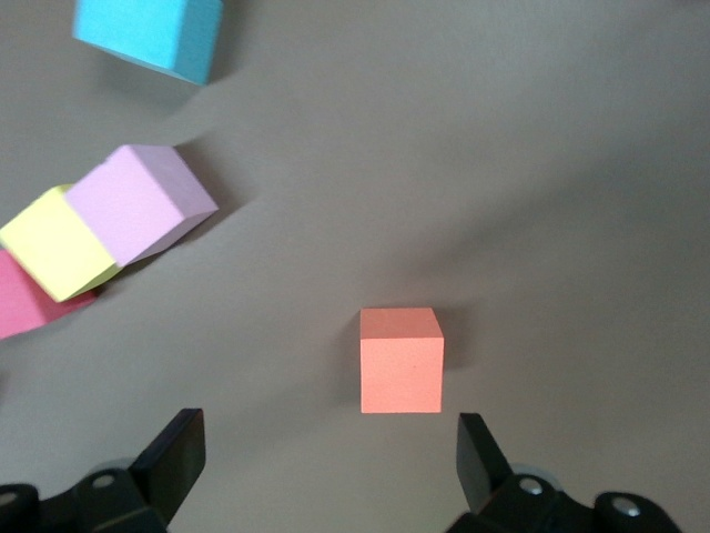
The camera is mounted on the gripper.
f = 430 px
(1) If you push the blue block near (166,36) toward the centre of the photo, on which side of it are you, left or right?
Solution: Left
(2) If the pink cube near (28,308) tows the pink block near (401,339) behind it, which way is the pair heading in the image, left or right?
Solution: Left
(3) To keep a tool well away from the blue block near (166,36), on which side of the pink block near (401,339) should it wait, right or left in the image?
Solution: Right
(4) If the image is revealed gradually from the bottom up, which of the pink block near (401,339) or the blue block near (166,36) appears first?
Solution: The pink block
